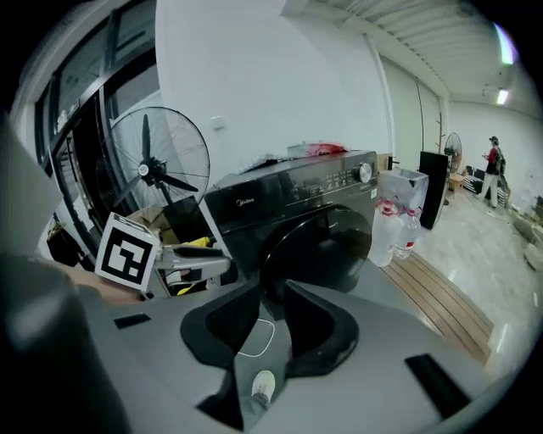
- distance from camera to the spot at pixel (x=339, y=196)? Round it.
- 35 cm
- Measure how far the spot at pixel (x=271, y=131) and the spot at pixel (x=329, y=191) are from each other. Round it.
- 75 cm
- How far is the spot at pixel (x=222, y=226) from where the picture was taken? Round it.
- 33 cm
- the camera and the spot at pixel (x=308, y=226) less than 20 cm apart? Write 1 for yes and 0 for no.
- 0
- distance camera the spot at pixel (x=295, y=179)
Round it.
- 31 cm
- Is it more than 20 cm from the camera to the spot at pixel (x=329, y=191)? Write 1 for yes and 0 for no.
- 1
